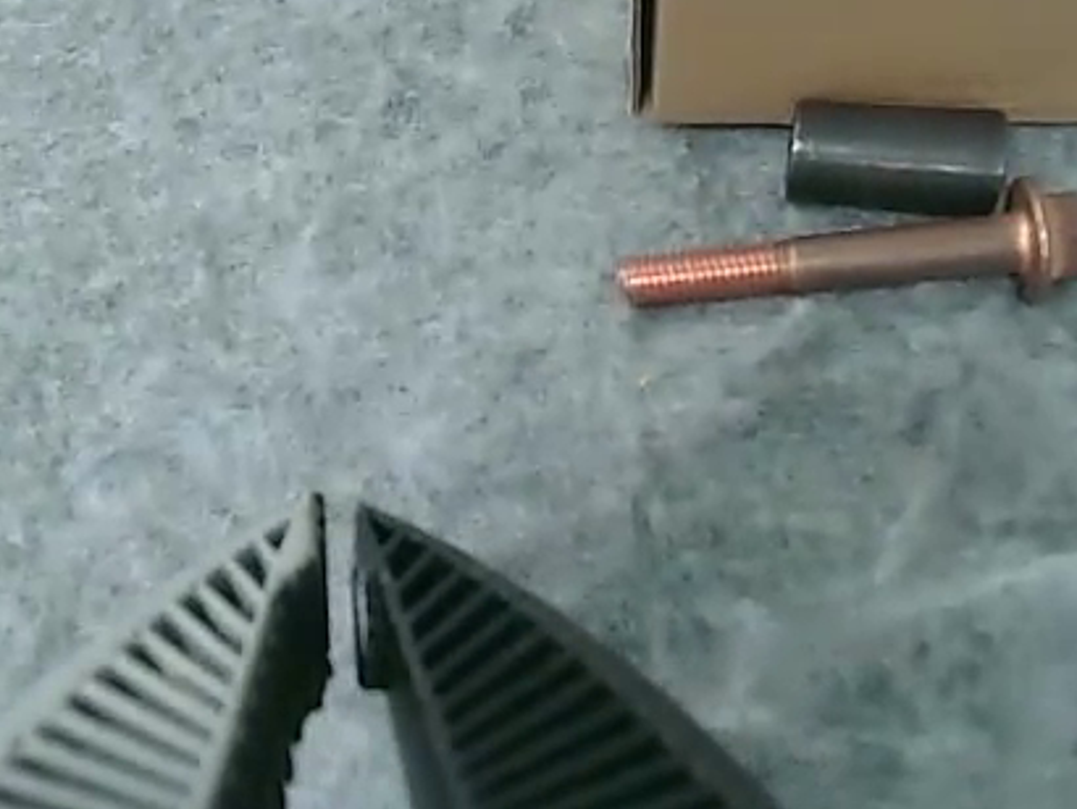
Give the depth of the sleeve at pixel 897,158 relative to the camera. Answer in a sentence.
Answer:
Seen from the camera, the sleeve at pixel 897,158 lies at a depth of 20.5 cm.
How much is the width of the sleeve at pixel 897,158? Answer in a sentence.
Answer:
The real width of the sleeve at pixel 897,158 is roughly 1.8 cm.
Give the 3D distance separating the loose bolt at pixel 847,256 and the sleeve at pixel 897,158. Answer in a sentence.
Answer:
The 3D distance between the loose bolt at pixel 847,256 and the sleeve at pixel 897,158 comes to 2.0 cm.
